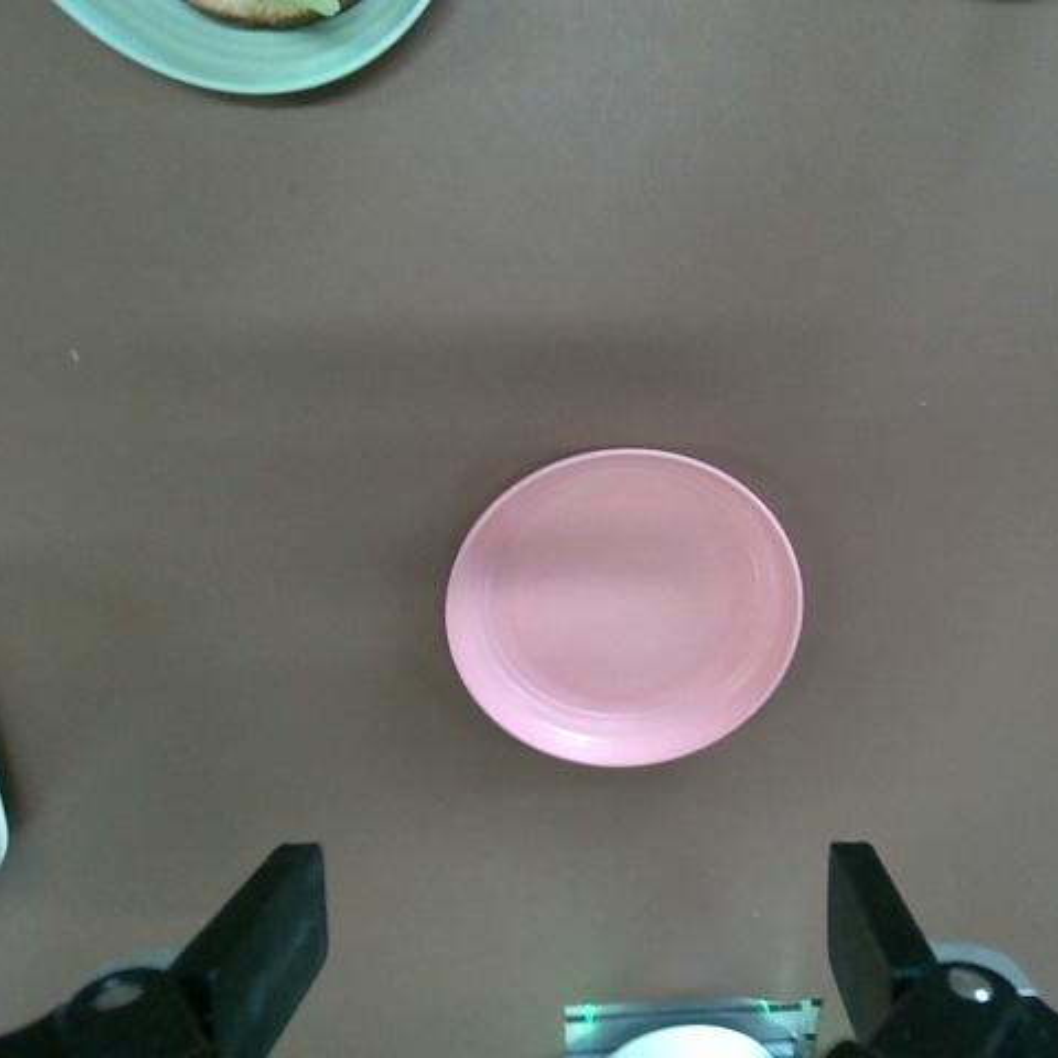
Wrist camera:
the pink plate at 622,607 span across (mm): 197
